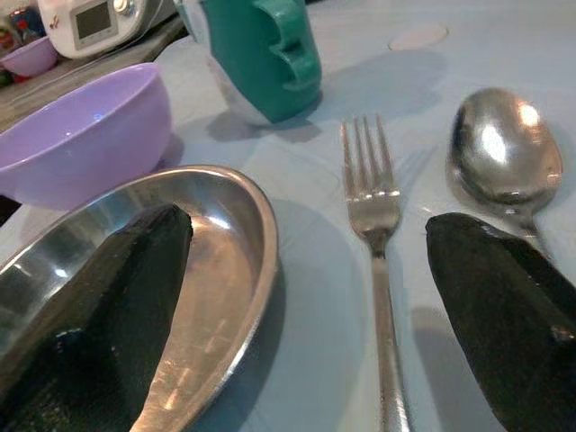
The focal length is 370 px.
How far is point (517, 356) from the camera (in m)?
0.065
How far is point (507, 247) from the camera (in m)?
0.073
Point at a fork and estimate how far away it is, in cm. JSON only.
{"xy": [373, 211], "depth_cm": 16.3}
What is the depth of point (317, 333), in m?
0.135
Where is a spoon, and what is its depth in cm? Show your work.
Location: (501, 148)
Opposite edges: (485, 205), (547, 127)
Size in the image = √((547 − 485)² + (205 − 127)²) = 100 px
True size ≈ 4.2 cm
Distance = focal length × true size ÷ size in the image = 370 × 4.2 ÷ 100 = 15.5 cm
